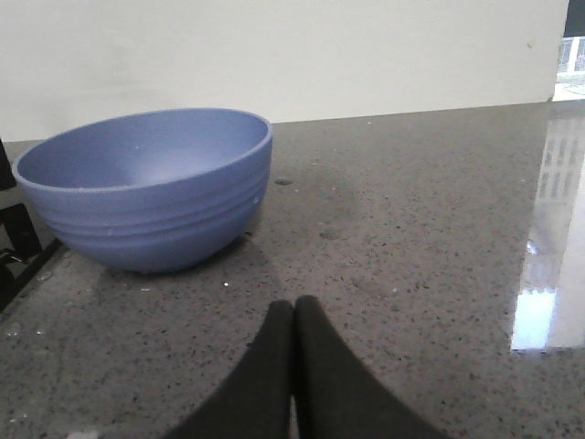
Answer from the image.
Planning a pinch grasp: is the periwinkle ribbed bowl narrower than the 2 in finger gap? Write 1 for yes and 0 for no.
0
